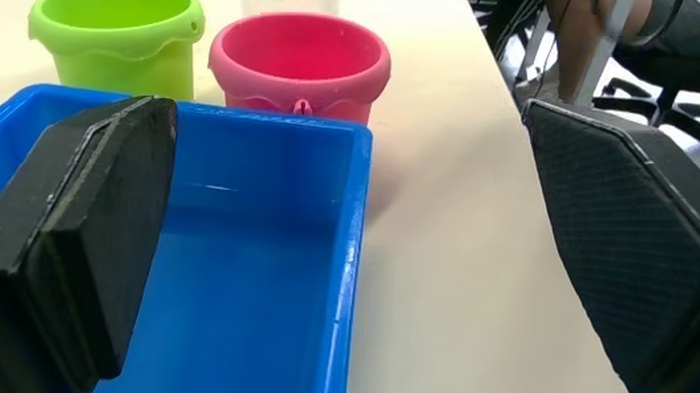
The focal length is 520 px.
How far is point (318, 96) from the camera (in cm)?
28.5
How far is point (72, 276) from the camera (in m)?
0.060
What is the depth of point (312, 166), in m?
0.280
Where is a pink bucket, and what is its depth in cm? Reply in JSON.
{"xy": [287, 63], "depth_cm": 36.9}
